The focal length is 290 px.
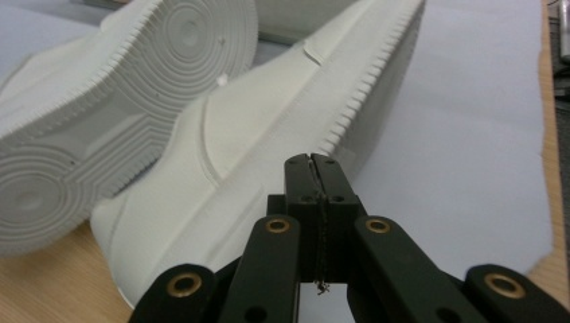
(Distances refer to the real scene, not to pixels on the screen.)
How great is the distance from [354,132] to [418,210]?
0.103m

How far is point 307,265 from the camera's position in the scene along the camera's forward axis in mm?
78

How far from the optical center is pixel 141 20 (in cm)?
19.0

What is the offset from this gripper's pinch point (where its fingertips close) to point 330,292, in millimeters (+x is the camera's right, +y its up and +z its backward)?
(20, -78, -74)

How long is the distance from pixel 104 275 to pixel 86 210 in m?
0.048

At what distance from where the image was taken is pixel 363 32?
157 mm

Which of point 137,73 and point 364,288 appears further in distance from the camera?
point 137,73

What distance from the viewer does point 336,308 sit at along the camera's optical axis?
181 mm

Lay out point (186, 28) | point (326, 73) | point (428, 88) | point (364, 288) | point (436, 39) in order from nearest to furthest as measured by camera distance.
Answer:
point (364, 288) < point (326, 73) < point (186, 28) < point (428, 88) < point (436, 39)

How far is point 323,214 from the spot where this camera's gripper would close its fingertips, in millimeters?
35

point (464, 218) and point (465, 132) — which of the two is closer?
point (464, 218)

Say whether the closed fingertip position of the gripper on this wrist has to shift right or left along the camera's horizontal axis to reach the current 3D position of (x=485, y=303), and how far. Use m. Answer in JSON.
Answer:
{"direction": "right", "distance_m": 0.027}

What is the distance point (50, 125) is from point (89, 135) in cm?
2.2

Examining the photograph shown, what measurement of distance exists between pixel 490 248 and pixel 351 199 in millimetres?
168

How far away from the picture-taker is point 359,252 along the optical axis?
68 mm

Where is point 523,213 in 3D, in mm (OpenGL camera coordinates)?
(165, -36, -199)

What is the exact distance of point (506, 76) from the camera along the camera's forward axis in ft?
0.901

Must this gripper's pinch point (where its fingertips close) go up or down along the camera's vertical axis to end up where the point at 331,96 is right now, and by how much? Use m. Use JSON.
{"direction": "up", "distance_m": 0.038}

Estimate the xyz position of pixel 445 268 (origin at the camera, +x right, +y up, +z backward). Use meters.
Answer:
(0.103, -0.069, -0.186)

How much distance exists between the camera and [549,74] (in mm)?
279

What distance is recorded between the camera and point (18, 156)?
164 millimetres

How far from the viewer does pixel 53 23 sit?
0.407 m

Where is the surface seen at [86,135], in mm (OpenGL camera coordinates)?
(-129, 17, -189)

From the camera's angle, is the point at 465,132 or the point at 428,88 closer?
the point at 465,132

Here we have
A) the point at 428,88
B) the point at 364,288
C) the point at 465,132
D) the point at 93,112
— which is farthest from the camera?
the point at 428,88

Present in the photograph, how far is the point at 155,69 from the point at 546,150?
317 mm

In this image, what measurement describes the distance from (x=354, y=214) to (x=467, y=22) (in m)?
0.357
